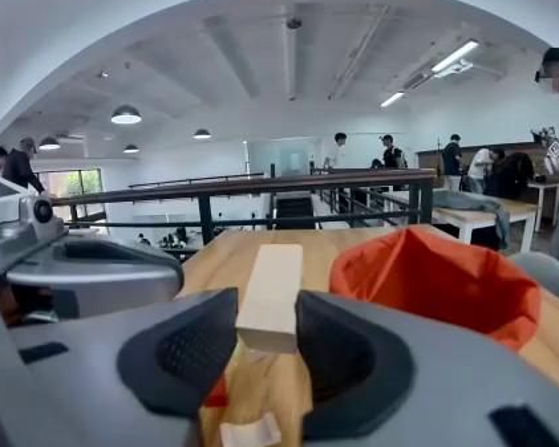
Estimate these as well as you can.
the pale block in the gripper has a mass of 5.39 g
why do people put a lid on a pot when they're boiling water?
a lid keeps the heat and steam in, so the water boils faster.
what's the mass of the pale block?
the pale block has a mass of 5.39 g.
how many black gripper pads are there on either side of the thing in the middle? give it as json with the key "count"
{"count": 2}
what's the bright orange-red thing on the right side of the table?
it looks like a soft, open-topped container.
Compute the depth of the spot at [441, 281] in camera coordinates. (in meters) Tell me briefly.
Roughly 0.19 m.
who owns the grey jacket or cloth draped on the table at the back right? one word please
unknown
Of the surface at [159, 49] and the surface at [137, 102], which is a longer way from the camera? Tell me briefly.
The surface at [137, 102] sits farther back.
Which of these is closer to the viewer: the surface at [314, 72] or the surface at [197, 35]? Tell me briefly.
Should be the surface at [197, 35].
